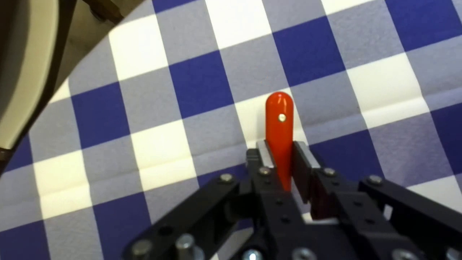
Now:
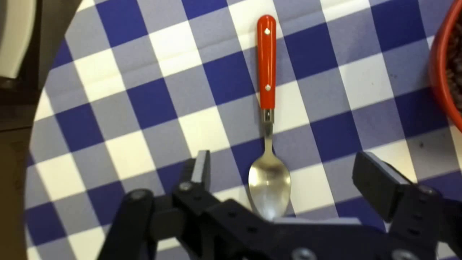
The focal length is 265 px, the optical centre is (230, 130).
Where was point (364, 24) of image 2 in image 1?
[422, 134]
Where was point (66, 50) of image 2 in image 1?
[28, 149]
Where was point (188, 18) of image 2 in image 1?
[183, 116]
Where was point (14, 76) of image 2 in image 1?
[9, 148]
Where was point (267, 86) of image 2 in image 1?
hidden
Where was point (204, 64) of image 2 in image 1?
[199, 176]
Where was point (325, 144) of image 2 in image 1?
out of view
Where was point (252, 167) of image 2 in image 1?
out of view
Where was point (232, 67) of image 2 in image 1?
hidden
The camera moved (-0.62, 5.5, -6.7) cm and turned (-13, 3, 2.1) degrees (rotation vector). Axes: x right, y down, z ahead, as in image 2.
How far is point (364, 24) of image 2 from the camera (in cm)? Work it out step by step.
Same point in image 1: (422, 134)
Lens distortion: small
Corrected for the turn = (422, 134) rotated by (13, -3, -2.1) degrees = (405, 67)
Disparity in y = 67 - 24 = 43 px
Pixels from centre = 67 - 130 = -63 px
Depth = (focal length * move down - pixels from centre * move ahead) / disparity = (265 * 5.5 - (-63) * (-6.7)) / 43 = (1457.5 - 422.1) / 43 = 1035.4 / 43 = 24.1 cm
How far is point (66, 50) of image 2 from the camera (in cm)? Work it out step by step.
Same point in image 1: (28, 149)
Lens distortion: small
Corrected for the turn = (28, 149) rotated by (13, -3, -2.1) degrees = (3, 96)
Disparity in x = 3 - 66 = -63 px
Pixels from centre = 3 - 230 = -227 px
Depth = (focal length * move right - pixels from centre * move ahead) / disparity = (265 * (-0.62) - (-227) * (-6.7)) / (-63) = (-164.3 - 1520.9) / (-63) = -1685.2 / (-63) = 26.7 cm
